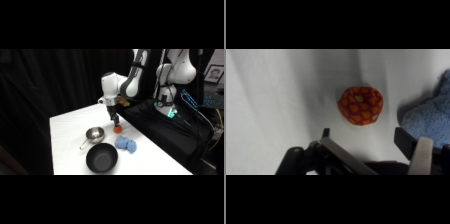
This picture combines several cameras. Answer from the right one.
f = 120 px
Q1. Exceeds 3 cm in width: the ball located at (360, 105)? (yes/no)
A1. yes

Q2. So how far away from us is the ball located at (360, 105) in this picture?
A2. Measured from the camera, the ball located at (360, 105) is 17.5 cm away.

